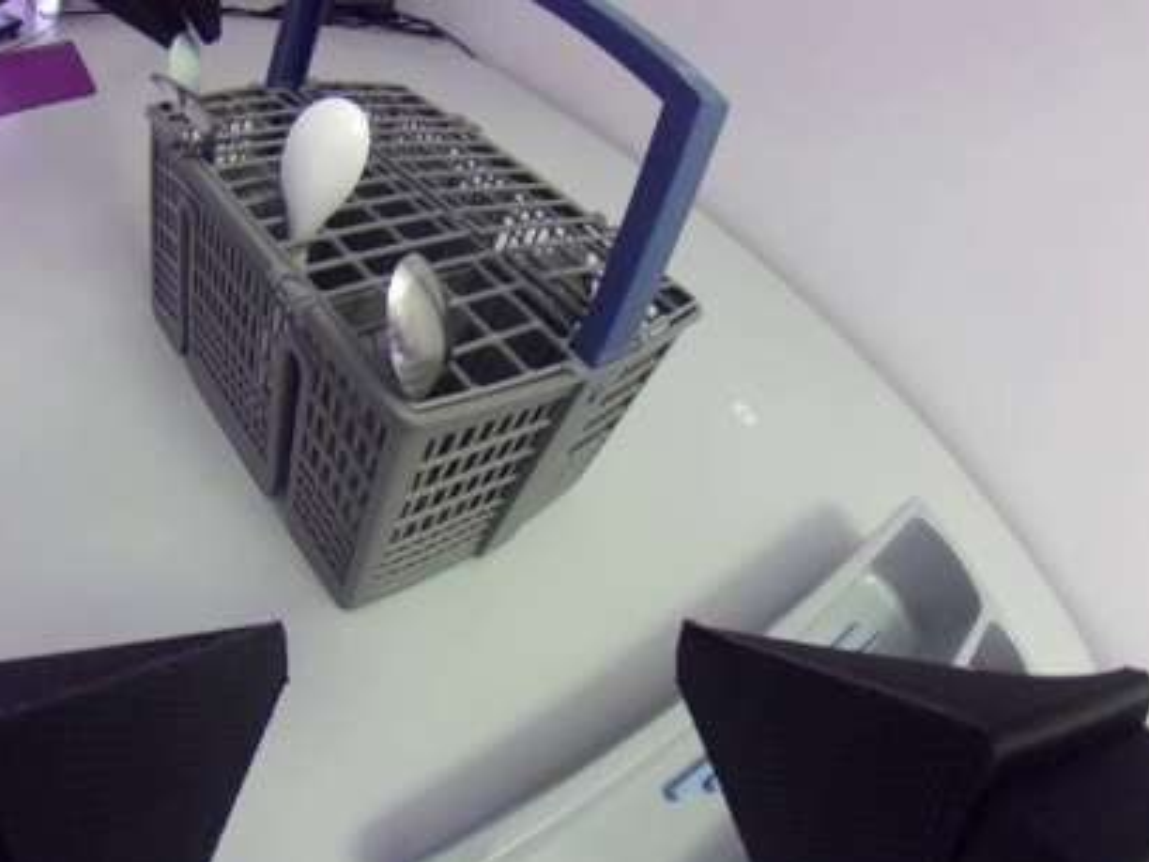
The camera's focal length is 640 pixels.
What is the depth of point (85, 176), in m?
0.370
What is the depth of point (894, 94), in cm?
45.0
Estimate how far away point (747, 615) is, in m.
0.309
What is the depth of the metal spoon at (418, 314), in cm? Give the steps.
Physical span: about 3.4 cm
Endpoints: (418, 254), (418, 395)
Apparent span = 395 - 254 = 141 px
Distance = focal length * physical span / apparent span = 640 * 3.4 / 141 = 15.4 cm
